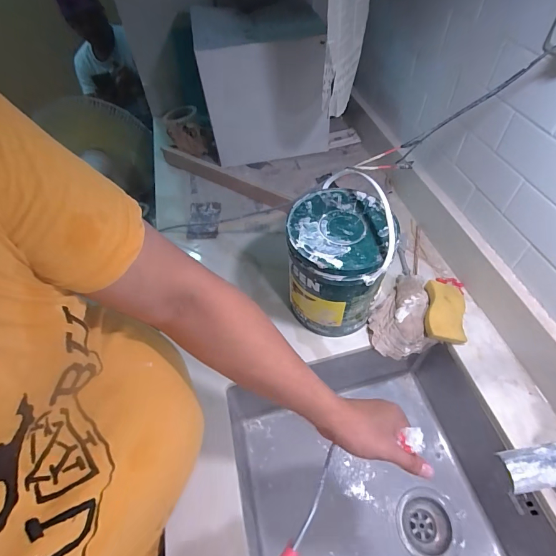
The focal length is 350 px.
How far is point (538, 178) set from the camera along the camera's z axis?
49.3 cm

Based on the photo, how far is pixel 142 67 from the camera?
113.7 centimetres

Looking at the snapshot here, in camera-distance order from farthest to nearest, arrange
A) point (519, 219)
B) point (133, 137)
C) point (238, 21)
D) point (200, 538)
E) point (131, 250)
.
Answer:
1. point (133, 137)
2. point (238, 21)
3. point (519, 219)
4. point (200, 538)
5. point (131, 250)

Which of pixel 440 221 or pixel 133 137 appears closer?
pixel 440 221

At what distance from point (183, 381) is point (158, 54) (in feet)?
3.697

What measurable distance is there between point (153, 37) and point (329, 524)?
1378mm

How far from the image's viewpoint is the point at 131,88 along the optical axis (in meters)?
1.646

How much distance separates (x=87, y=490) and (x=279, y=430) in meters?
0.560

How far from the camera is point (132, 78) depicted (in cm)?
155.5

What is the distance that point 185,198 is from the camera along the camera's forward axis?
0.899m

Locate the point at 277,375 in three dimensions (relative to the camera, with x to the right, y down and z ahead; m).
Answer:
(0.001, 0.108, 0.398)

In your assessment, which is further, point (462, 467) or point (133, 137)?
point (133, 137)

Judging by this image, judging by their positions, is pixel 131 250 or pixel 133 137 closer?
pixel 131 250

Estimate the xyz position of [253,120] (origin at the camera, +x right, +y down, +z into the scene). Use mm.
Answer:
(-63, -423, 900)

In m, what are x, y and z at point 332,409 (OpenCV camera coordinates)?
(0.066, 0.155, 0.421)

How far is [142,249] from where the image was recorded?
0.290 meters

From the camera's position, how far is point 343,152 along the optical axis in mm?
990

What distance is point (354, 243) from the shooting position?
0.504 meters

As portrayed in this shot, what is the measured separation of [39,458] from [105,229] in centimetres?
15.9

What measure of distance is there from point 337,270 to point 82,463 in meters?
0.340

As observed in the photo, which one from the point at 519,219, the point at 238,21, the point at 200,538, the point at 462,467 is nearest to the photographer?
the point at 200,538

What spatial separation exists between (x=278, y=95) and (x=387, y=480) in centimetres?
87.8

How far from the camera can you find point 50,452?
0.255 meters
